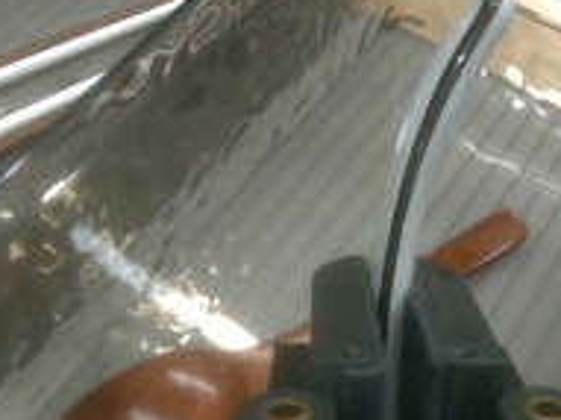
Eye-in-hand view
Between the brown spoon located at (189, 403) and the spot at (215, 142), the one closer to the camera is the brown spoon located at (189, 403).
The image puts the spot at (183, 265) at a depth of 245 millimeters.
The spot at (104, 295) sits 236 millimeters from the camera.
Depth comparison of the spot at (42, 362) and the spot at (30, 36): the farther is the spot at (30, 36).
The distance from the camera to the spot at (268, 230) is 251 millimeters.
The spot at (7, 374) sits 220 millimeters from the camera.
